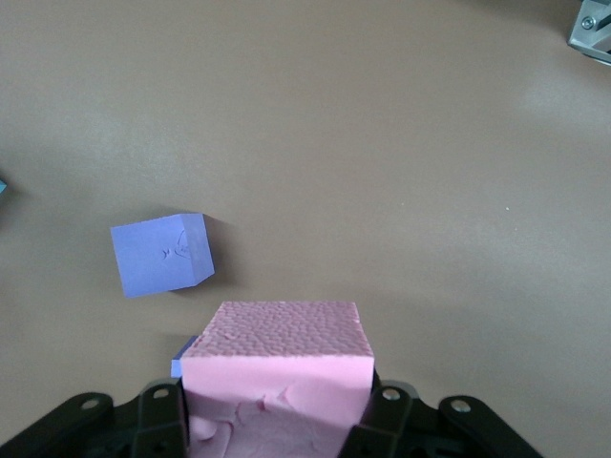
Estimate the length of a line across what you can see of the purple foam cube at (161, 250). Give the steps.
True size ≈ 5.9 cm
Edges: (155, 219), (170, 290)
Apparent size = sqrt((170 - 155)^2 + (290 - 219)^2) = 73 px
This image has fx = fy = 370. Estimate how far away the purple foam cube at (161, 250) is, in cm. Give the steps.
Depth = focal length * true size / apparent size = 370 * 5.9 / 73 = 29.9 cm
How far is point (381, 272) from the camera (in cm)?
35.9
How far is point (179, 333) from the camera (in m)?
0.364
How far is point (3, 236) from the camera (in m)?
0.357
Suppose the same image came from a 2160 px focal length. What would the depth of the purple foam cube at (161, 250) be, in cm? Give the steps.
Depth = focal length * true size / apparent size = 2160 * 5.9 / 73 = 174.6 cm
